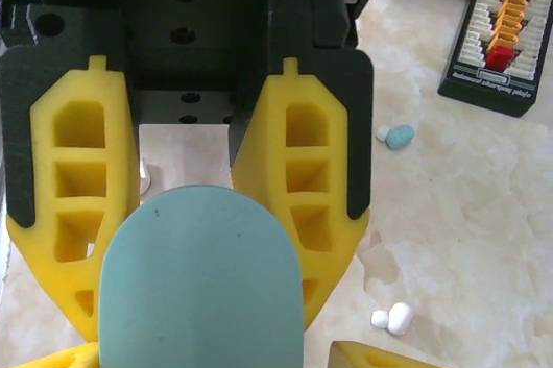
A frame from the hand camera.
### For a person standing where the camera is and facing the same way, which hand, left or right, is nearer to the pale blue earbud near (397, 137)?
Right.

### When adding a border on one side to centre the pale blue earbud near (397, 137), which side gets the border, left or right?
Right.

